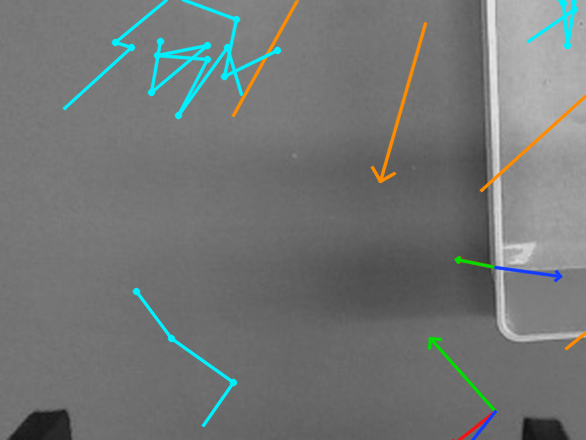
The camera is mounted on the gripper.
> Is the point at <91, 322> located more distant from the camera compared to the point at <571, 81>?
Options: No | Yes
Yes
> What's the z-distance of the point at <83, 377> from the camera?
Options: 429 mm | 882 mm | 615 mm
615 mm
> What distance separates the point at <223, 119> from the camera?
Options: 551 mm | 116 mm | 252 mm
551 mm
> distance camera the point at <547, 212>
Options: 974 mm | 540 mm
540 mm
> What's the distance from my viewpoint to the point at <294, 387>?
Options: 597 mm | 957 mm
597 mm
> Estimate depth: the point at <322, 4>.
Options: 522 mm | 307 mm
522 mm
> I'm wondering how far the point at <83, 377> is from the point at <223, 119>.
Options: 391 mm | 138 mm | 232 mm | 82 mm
232 mm
